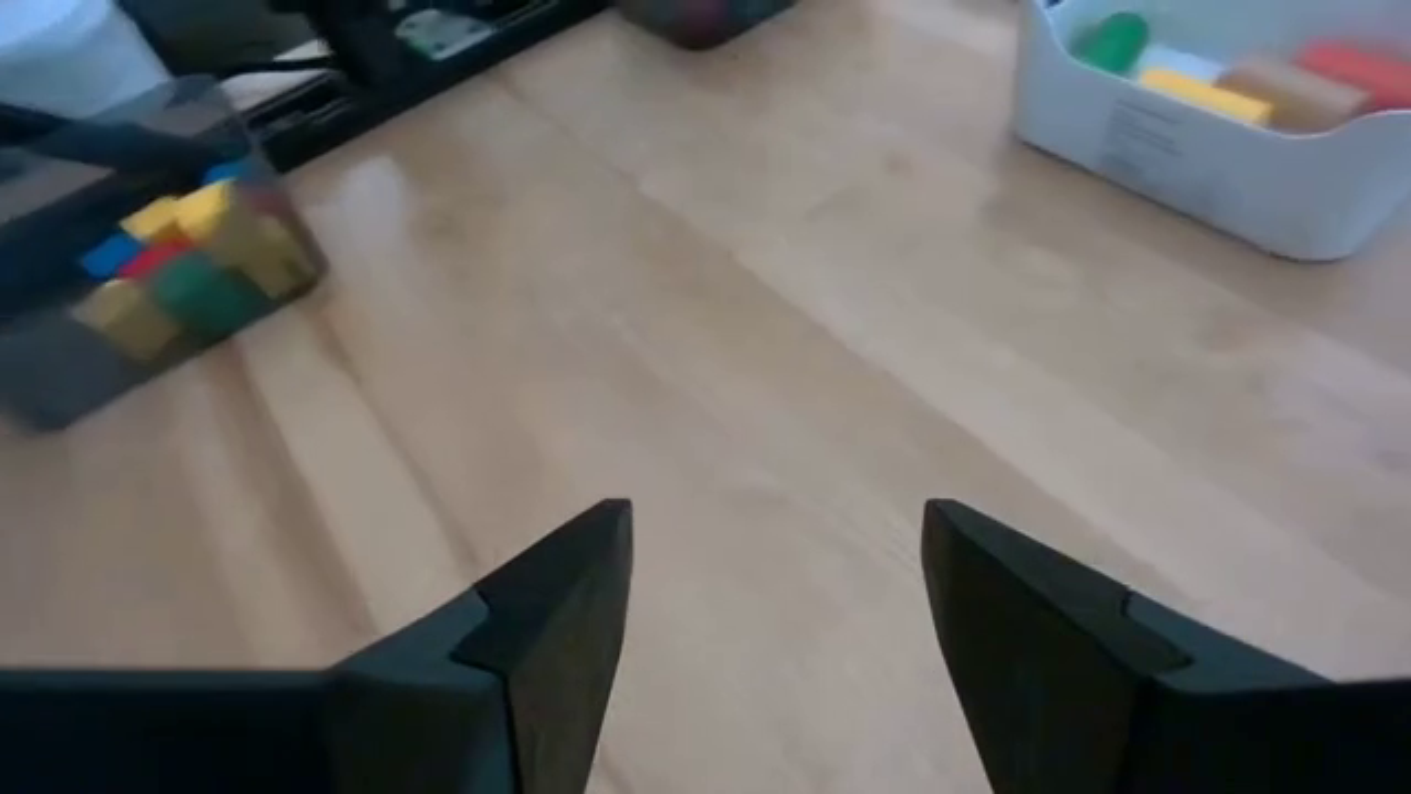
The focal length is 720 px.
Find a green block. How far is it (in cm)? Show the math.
Location: (212, 301)
Edge pixels: (188, 328), (223, 269)
Span in the image = √((223 - 188)² + (328 - 269)²) = 69 px
Real span ≈ 3.9 cm
Depth = focal length × real span / span in the image = 720 × 3.9 / 69 = 40.7 cm
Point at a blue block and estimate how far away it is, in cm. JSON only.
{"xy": [120, 245], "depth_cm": 41.5}
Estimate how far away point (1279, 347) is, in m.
0.300
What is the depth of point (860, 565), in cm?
27.2
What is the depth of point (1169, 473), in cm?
27.4
